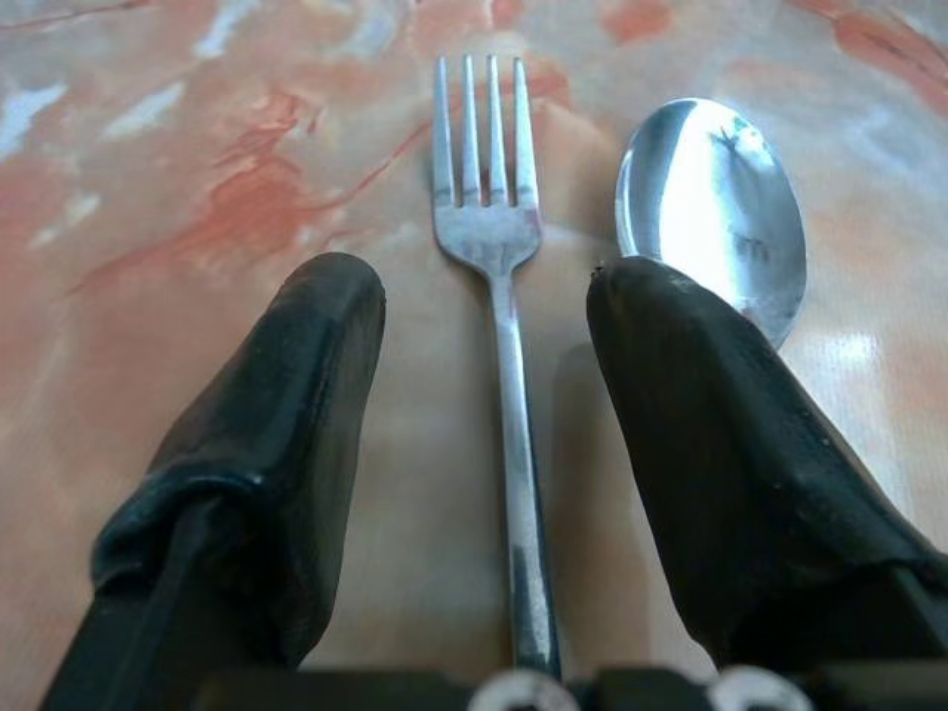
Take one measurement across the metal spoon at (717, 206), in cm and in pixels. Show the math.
Actual size ≈ 4.3 cm
Edges: (627, 152), (805, 260)
Size in pixels = √((805 - 627)² + (260 - 152)²) = 208 px
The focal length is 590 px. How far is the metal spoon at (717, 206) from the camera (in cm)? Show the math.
Distance from the camera = focal length · actual size / size in pixels = 590 · 4.3 / 208 = 12.2 cm
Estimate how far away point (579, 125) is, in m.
0.15
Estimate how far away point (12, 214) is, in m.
0.13
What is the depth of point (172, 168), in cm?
14.0
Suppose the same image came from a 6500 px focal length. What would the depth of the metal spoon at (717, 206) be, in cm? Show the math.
Distance from the camera = focal length · actual size / size in pixels = 6500 · 4.3 / 208 = 134.4 cm
